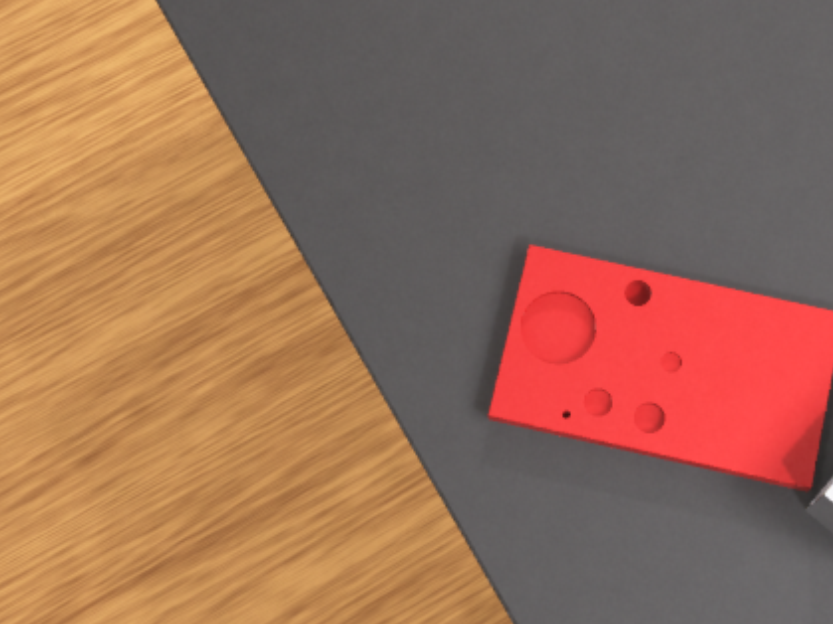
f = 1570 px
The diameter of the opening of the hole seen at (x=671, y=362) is 0.013 metres.
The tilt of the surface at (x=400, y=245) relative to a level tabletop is 0 degrees.
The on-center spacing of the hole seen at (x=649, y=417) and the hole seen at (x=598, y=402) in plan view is 0.032 metres.
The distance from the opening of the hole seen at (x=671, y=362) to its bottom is 0.003 metres.
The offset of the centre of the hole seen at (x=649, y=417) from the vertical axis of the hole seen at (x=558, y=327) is 0.079 metres.
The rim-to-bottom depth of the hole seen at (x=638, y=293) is 0.012 metres.
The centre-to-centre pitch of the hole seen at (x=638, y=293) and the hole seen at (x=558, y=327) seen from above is 0.054 metres.
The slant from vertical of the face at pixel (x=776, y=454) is 90 degrees.
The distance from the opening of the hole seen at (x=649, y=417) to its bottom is 0.006 metres.
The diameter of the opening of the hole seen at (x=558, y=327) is 0.047 metres.
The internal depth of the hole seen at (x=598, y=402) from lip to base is 0.005 metres.
